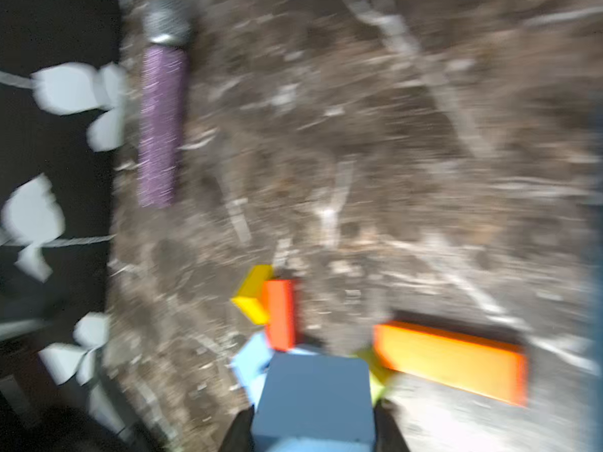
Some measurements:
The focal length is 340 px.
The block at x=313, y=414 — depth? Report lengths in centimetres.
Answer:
It's about 8.6 centimetres away.
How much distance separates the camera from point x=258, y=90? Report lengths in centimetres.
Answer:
35.2 centimetres.
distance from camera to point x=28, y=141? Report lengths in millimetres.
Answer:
550 millimetres or so.
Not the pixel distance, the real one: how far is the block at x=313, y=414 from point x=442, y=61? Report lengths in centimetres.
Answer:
About 22.4 centimetres apart.
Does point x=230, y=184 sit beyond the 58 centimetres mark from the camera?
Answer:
no
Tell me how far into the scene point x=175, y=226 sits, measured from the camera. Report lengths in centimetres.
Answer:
About 46.7 centimetres from the camera.
